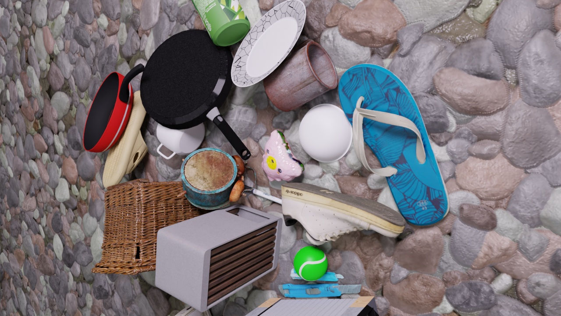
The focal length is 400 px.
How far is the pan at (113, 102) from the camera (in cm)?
96.3
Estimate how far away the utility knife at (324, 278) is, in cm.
79.7
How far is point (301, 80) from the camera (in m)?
0.678
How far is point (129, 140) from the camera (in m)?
0.977
